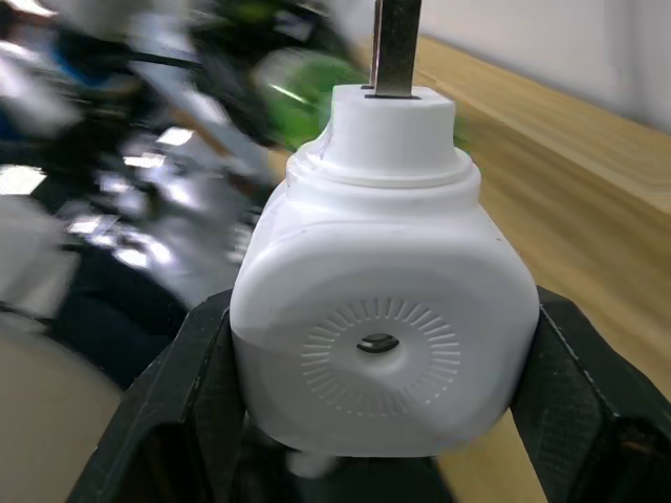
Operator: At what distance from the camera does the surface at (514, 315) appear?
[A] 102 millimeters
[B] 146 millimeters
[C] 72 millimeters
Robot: C
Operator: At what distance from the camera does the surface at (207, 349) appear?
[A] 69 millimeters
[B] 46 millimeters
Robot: A
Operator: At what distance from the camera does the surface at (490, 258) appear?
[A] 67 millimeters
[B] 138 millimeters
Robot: A
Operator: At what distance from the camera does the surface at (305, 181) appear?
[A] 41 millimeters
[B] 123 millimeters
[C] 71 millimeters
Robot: C
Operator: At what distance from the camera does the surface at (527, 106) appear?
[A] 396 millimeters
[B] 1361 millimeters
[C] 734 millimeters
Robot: A
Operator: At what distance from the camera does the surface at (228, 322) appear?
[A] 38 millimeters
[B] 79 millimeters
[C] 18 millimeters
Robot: B
